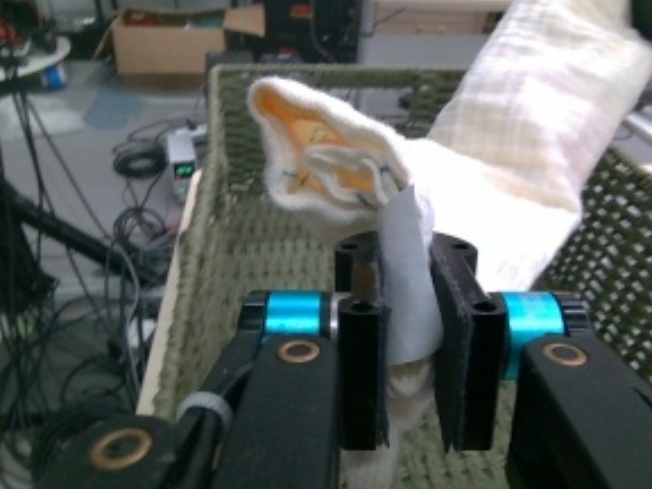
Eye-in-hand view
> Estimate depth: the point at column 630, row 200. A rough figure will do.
about 29 centimetres
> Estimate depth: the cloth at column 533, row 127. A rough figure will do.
about 20 centimetres
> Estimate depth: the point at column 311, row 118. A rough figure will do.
about 12 centimetres
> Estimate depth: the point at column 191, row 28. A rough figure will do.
about 240 centimetres
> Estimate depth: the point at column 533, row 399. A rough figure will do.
about 7 centimetres
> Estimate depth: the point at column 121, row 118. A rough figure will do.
about 225 centimetres
